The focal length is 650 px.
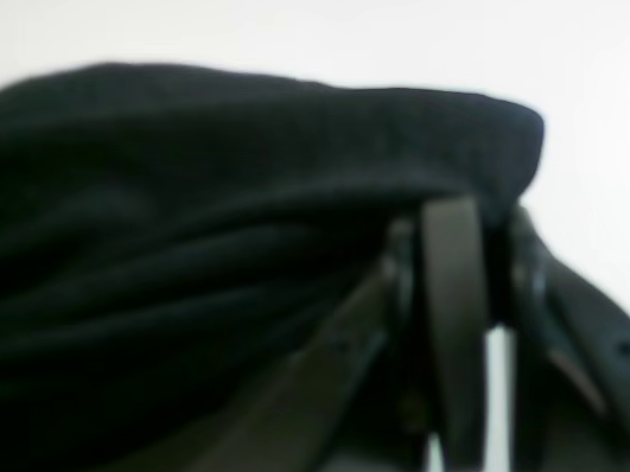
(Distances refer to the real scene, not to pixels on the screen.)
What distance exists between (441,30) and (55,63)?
0.412ft

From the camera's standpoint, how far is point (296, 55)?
0.226m

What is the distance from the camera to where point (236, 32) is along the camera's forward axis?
0.768ft

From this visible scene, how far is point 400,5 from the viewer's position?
22.5 cm

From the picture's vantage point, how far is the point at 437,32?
0.717 ft

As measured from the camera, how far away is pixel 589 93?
0.657ft

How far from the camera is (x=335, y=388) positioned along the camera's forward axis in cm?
7.8

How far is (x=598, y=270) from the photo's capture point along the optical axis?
0.181 meters

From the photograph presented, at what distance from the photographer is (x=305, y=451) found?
0.068 metres

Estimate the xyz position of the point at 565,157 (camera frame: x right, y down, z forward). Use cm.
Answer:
(7.8, -2.6, 19.5)

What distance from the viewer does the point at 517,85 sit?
0.206 meters

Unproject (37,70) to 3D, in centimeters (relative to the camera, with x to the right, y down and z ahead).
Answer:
(-8.5, -5.2, 24.4)

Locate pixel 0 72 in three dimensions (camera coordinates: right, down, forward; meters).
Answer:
(-0.095, -0.050, 0.243)
